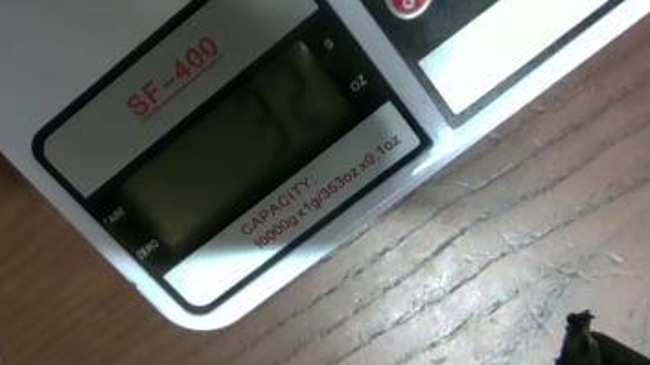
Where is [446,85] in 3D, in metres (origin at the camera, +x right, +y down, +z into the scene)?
(0.026, -0.021, 0.130)

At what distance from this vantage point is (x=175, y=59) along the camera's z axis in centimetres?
12.0

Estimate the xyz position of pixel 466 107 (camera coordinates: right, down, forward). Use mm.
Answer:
(31, -16, 132)

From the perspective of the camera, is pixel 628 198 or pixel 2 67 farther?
pixel 628 198

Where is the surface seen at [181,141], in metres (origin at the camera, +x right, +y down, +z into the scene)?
(-0.031, -0.009, 0.126)

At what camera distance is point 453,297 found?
0.161m

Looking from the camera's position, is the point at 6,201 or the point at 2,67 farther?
the point at 6,201

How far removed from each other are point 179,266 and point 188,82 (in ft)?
0.139

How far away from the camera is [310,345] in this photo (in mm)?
162

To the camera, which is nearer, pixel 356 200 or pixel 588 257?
pixel 356 200

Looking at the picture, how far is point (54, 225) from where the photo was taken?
149 millimetres

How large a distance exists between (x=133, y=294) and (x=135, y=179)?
0.136 ft

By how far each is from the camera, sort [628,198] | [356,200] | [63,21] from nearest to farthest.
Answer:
[63,21] → [356,200] → [628,198]

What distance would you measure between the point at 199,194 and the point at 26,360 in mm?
75

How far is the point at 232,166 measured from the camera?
0.426 feet

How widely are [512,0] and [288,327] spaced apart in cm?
9.7

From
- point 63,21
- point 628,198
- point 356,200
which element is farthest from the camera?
point 628,198

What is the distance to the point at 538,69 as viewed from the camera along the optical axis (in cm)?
13.3

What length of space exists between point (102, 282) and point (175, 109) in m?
0.058

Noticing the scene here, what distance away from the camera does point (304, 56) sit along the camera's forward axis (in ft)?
0.407

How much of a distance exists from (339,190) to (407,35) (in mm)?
37

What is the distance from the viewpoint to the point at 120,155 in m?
0.125

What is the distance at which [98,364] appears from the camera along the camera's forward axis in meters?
0.159
